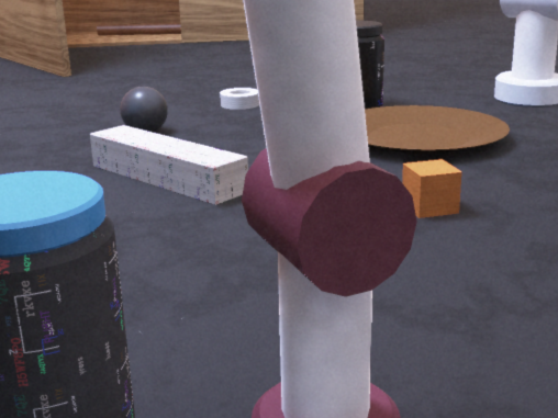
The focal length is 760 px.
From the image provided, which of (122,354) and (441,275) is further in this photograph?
(441,275)

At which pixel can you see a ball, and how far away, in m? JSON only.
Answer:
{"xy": [144, 109], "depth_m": 0.950}

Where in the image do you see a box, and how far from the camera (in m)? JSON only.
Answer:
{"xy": [170, 164], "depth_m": 0.758}

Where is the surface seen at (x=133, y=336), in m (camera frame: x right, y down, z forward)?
(-0.096, 0.084, 0.501)

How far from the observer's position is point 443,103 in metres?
1.109

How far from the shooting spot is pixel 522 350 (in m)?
0.472

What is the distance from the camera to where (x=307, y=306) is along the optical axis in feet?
1.058

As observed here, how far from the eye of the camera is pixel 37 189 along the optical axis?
1.154 feet

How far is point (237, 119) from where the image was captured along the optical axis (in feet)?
3.440

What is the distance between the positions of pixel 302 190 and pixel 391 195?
3.6cm

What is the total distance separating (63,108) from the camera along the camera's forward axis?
1.135 metres

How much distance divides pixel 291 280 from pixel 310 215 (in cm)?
4.4

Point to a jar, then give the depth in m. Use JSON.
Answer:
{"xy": [36, 326], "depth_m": 0.325}

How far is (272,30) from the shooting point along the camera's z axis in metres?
0.279

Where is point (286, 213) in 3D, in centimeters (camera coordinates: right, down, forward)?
(0.3, 0.2, 30.1)

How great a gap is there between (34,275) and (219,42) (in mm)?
1467

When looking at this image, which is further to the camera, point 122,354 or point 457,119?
point 457,119

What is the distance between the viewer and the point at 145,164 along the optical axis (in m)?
0.787

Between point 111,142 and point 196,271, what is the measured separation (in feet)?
0.921
